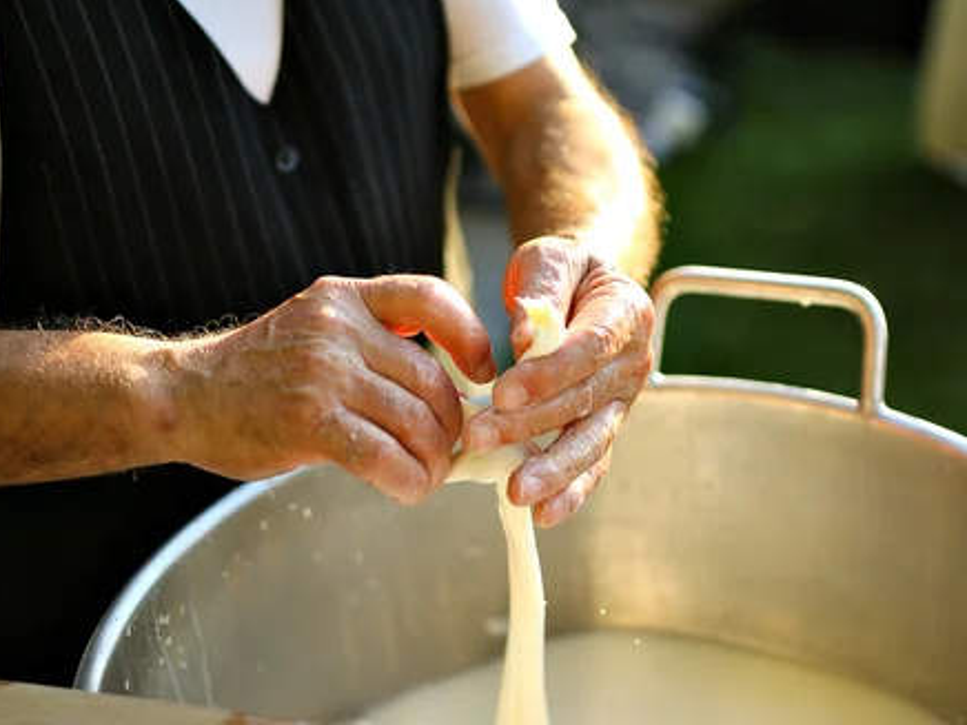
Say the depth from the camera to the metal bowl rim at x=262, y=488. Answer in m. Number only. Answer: 1.51
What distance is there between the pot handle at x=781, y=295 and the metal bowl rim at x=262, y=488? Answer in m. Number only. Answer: 0.33
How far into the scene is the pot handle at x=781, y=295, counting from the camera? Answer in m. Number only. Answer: 1.50
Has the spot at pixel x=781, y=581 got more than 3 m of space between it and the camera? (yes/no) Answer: no
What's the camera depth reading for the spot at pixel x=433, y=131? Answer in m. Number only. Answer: 1.77
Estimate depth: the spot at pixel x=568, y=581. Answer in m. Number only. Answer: 1.68
